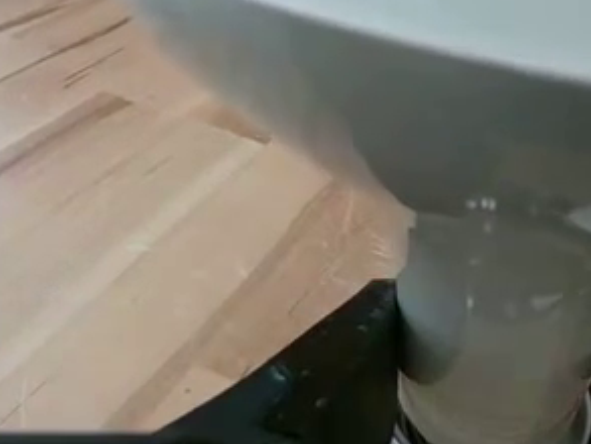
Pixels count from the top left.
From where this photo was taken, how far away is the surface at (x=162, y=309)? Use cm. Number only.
22.7
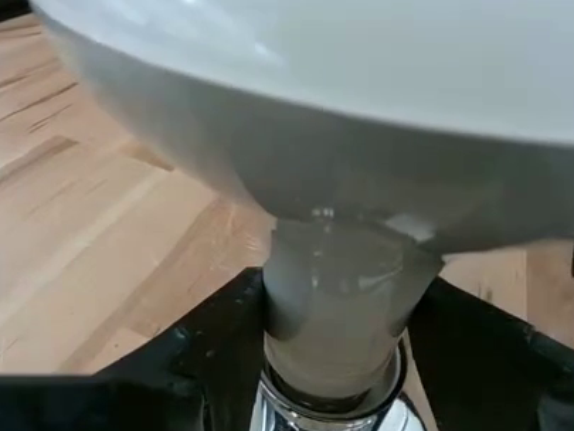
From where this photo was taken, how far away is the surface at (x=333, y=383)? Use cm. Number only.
9.9
